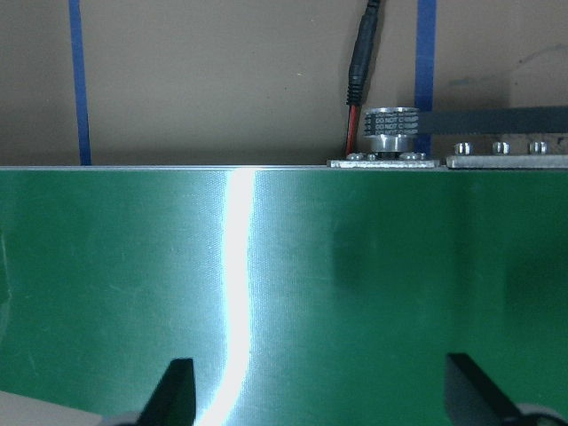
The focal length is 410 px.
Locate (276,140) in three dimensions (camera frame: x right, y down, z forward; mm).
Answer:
(-8, -45, 262)

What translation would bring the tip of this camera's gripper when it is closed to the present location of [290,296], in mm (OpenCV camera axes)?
(-10, -17, 44)

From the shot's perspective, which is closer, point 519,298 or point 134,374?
point 519,298

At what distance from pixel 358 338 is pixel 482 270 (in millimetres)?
64

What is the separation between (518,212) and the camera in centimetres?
16.7

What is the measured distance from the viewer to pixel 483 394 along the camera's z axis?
0.382ft

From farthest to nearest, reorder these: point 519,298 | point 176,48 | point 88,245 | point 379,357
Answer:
point 176,48 > point 88,245 > point 379,357 > point 519,298

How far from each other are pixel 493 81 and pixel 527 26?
1.22 inches

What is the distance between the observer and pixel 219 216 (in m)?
0.209

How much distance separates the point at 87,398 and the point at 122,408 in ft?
0.084

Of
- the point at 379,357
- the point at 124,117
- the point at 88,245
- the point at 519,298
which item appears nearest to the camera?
the point at 519,298

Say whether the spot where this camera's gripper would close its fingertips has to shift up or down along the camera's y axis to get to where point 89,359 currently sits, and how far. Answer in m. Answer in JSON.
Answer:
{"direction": "down", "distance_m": 0.030}

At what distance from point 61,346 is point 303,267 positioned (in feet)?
0.550

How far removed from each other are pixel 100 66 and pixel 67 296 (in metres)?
0.163

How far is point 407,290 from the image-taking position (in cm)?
18.5

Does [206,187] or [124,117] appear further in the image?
[124,117]

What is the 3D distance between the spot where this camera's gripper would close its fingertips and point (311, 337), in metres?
0.043

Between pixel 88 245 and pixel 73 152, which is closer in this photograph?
pixel 88 245

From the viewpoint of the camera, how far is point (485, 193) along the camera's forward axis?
17.0 cm

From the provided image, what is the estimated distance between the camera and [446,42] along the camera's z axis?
0.224 metres

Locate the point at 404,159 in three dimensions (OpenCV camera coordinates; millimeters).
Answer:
(53, -23, 188)

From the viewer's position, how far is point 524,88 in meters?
0.216

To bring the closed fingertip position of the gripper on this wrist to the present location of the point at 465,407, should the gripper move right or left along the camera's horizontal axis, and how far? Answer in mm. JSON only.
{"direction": "right", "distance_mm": 45}

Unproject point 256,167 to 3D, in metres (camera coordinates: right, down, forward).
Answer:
(-0.016, -0.021, 0.200)

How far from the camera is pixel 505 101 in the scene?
0.220 meters

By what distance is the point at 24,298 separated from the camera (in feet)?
0.848

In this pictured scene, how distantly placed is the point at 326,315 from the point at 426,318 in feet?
0.151
